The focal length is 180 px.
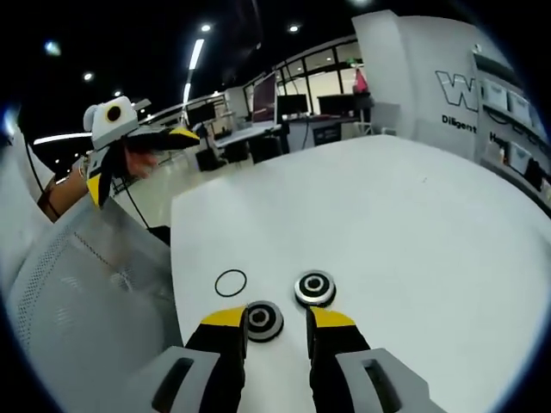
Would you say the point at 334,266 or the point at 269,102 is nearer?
the point at 334,266

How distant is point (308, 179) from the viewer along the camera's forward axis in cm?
44.1

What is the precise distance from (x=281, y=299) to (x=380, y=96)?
97.84 inches

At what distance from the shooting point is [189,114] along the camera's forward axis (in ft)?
8.541

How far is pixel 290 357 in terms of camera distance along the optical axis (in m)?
0.131

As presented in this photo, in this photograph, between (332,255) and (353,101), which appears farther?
(353,101)

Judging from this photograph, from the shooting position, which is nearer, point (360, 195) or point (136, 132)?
point (136, 132)

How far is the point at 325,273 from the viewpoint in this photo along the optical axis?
18.4 centimetres

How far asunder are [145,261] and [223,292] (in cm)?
17.1

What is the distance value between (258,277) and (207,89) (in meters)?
5.113

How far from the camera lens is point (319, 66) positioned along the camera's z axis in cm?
265.3

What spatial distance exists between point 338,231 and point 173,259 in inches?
10.82

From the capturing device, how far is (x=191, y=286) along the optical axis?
0.711 ft

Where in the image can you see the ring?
(231, 283)

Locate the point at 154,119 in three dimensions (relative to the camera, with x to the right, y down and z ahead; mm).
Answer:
(-3412, -2763, 3616)

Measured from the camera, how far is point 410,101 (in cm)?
133.0

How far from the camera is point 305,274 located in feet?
0.617

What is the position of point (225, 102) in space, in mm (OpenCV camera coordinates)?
(-1411, -3113, 4015)
